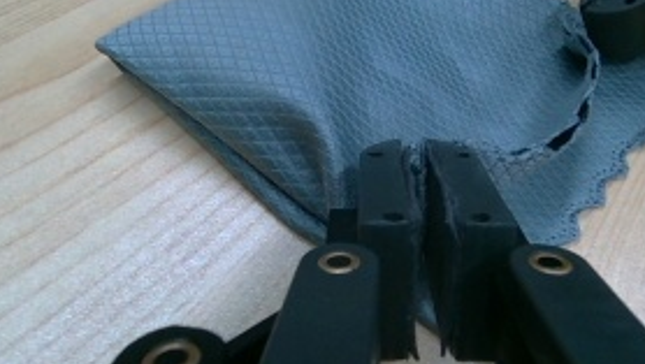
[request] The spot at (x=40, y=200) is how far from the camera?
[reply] The spot at (x=40, y=200) lies at roughly 11.6 cm from the camera.
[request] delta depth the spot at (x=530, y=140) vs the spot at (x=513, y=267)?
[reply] From the viewpoint, the spot at (x=530, y=140) is farther than the spot at (x=513, y=267) by approximately 5.5 cm.
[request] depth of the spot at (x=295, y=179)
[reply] Seen from the camera, the spot at (x=295, y=179) lies at a depth of 10.2 cm.
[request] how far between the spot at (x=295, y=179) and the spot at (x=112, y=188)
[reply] Measured in 3D, the distance from the spot at (x=295, y=179) to the spot at (x=112, y=188) is 4.5 cm.
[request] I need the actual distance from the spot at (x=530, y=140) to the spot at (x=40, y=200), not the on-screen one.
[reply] The distance of the spot at (x=530, y=140) from the spot at (x=40, y=200) is about 11.4 cm.
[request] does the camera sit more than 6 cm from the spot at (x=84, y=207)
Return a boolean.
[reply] True
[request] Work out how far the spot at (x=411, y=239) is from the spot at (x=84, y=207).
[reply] The direct distance between the spot at (x=411, y=239) and the spot at (x=84, y=207) works out to 7.7 cm.
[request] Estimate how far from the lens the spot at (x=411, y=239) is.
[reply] The spot at (x=411, y=239) is at a depth of 7.5 cm.
